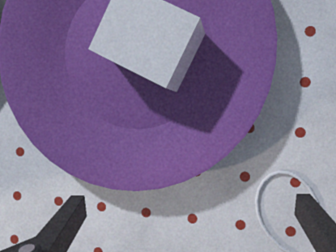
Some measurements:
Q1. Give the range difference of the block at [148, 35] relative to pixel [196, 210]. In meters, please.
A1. Approximately -0.047 m

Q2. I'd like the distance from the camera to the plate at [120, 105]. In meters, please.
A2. Approximately 0.276 m

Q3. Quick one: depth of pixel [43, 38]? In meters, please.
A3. Approximately 0.282 m

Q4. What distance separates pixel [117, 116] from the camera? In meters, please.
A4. Approximately 0.277 m

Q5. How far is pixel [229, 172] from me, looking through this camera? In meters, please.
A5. Approximately 0.263 m

